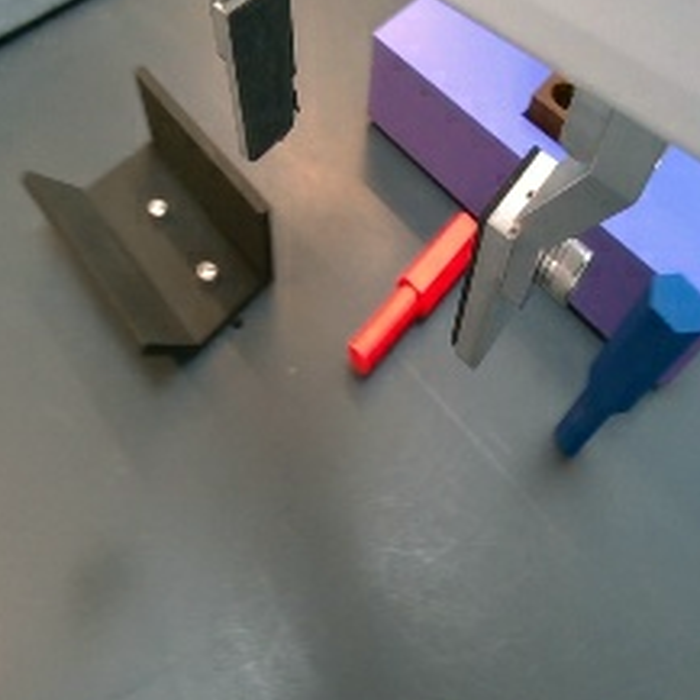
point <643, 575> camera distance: 0.253 m.
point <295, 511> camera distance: 0.253 m.
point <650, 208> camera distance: 0.273 m.
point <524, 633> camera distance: 0.239 m.
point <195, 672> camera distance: 0.223 m.
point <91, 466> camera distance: 0.254 m.
